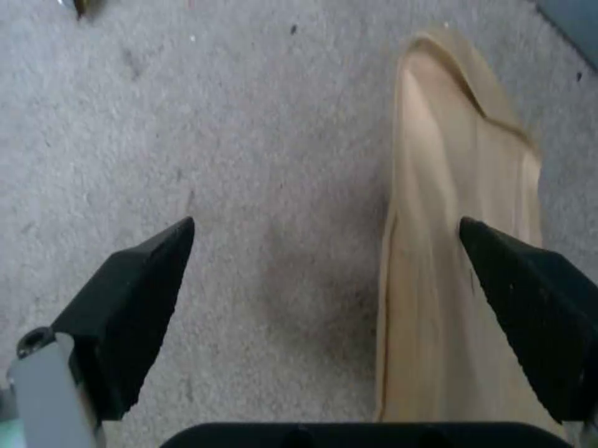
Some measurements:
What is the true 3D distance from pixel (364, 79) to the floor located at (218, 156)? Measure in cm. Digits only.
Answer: 10.5
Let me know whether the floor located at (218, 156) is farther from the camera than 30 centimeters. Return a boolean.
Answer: False
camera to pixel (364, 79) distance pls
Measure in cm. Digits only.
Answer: 20.4
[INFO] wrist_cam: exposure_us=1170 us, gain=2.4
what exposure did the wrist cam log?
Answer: The wrist cam logged an exposure of 1170 us.
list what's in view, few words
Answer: Black gripper fingers, brown paper-like item, speckled grey floor, partial objects at the edges
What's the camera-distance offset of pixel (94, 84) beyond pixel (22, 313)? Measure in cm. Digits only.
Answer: 3.8
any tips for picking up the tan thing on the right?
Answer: Pinch it gently by a raised edge, since it looks thin and could crumple or tear.
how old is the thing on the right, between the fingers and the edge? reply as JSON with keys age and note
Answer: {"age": null, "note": "can't tell the age from a photo"}
